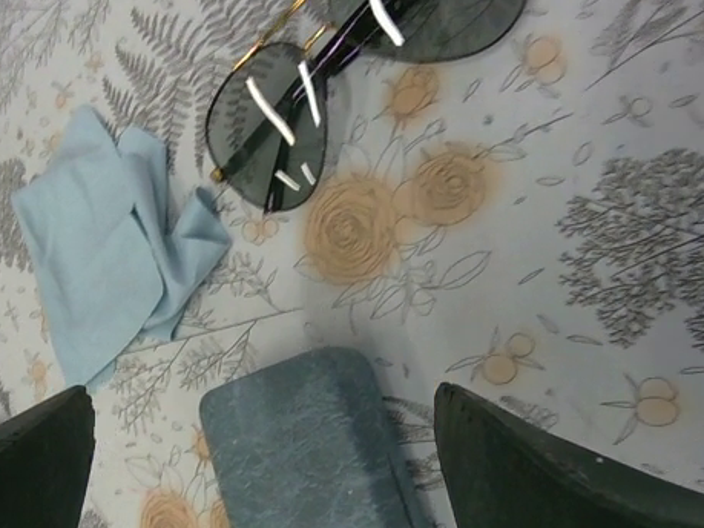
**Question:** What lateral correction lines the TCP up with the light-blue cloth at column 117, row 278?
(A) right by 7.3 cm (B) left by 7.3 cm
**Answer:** (B)

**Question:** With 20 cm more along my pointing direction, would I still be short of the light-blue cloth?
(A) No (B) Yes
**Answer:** (A)

